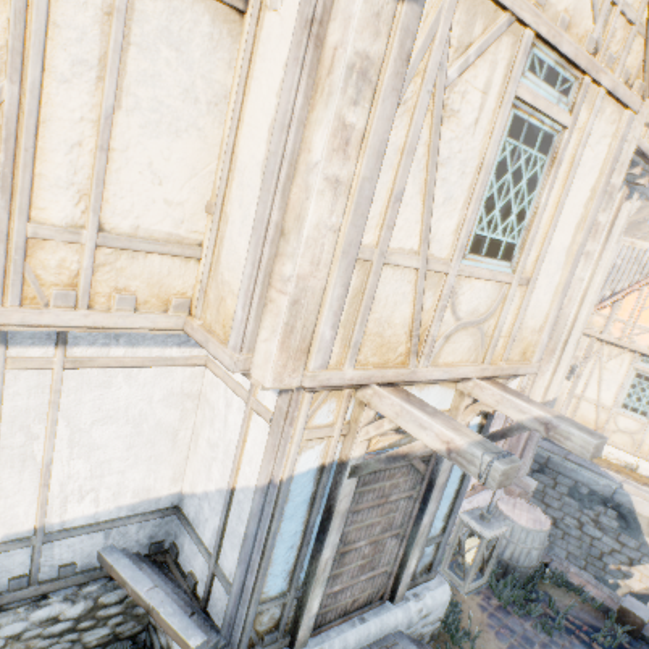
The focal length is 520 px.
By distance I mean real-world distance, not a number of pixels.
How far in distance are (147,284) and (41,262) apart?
0.75 metres

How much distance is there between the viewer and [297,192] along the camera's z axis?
3.38 meters

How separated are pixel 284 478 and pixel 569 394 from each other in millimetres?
13982

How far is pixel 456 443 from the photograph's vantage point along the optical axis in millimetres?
3653

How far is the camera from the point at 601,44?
4.86 metres

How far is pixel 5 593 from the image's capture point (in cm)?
480

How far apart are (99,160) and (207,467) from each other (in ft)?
10.2

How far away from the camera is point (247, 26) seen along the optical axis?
3749 mm

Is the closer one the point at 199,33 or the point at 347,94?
the point at 347,94

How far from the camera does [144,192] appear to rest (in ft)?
12.4

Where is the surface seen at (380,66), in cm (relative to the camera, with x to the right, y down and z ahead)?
(35, -159, 324)

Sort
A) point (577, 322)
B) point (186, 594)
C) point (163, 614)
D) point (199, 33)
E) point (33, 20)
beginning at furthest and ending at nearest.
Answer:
point (577, 322) → point (186, 594) → point (163, 614) → point (199, 33) → point (33, 20)

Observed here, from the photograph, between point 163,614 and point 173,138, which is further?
point 163,614

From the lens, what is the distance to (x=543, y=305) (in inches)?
218

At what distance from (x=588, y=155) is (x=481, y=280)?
1.72 m

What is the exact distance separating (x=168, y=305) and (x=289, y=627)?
3.44 m

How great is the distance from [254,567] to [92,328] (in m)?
2.49

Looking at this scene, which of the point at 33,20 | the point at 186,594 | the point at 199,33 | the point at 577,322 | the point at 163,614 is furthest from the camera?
the point at 577,322

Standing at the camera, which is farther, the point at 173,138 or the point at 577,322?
the point at 577,322

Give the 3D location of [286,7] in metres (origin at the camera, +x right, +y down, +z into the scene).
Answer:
(-0.24, -2.03, 3.39)

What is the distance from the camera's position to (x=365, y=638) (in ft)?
18.4

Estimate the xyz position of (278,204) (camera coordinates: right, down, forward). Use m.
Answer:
(-0.30, -0.79, 3.43)

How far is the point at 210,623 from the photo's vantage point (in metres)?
4.93
